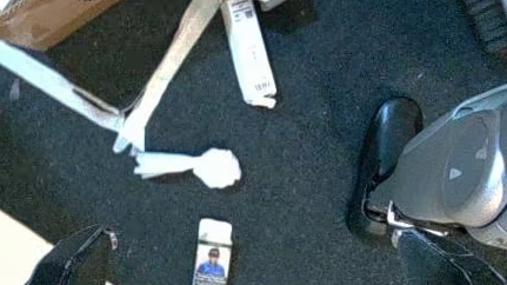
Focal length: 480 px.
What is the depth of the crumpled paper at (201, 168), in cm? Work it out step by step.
Actual size ≈ 14.7 cm
Opposite edges: (134, 168), (240, 168)
Size in the image = 240 - 134 = 106 px
Depth = focal length · actual size / size in the image = 480 · 14.7 / 106 = 66.6 cm
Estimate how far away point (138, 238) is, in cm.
68.7
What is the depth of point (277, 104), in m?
0.64
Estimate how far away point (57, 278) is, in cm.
8.1
